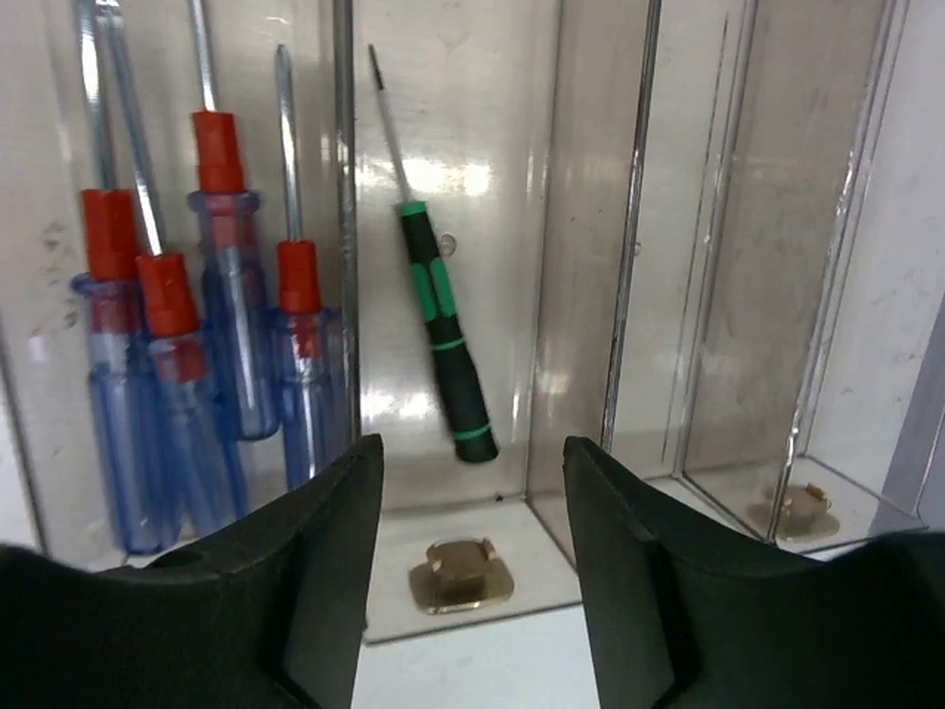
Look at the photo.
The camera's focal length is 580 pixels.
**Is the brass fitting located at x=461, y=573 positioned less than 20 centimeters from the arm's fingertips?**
yes

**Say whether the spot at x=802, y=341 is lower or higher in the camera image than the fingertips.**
higher

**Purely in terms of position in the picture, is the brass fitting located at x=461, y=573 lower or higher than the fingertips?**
lower

